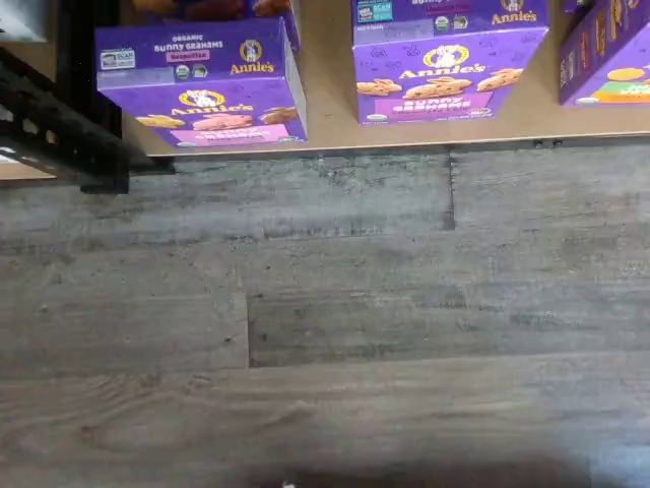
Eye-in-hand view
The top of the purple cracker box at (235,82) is 27.5 cm above the floor.
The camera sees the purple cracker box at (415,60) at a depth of 46.8 cm.
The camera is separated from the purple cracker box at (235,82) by 44.4 cm.
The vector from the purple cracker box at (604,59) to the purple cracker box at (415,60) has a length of 16.6 cm.
